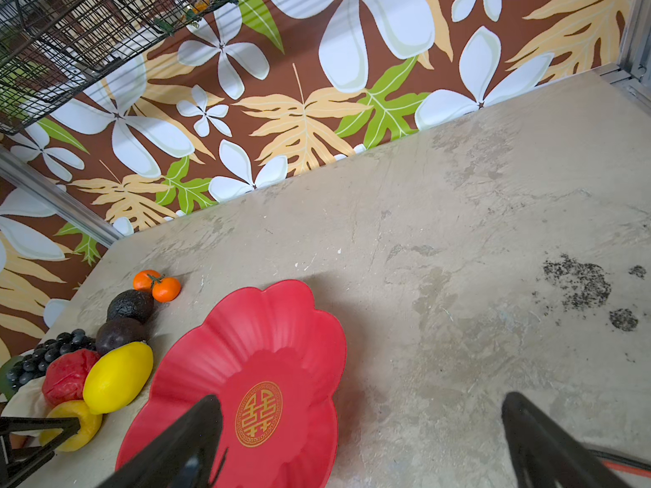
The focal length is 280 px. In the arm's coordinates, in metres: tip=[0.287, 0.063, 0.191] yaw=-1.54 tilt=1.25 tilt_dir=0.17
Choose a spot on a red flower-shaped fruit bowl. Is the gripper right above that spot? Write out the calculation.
Red flower-shaped fruit bowl: pixel (263, 339)
Going straight down, the gripper lands at: (447, 478)
Offset right in the picture ≈ -0.196 m
Offset up in the picture ≈ 0.139 m
Picture right, in the arm's axes = (cos(yaw), sin(yaw)) = (cos(-1.54), sin(-1.54)) = (0.031, -1.000)
Picture up, in the arm's axes = (-sin(yaw), cos(yaw)) = (1.000, 0.031)
Move = offset right × picture right + offset up × picture up = -0.196 × (0.031, -1.000) + 0.139 × (1.000, 0.031) = (0.133, 0.200) m
Goal = tip + move = (0.287, 0.063) + (0.133, 0.200) = (0.420, 0.263) m
Distance to move = √(0.133² + 0.200²) = 0.240 m
Lined up (within 0.02 m)? 0.240 ≥ 0.02, so no
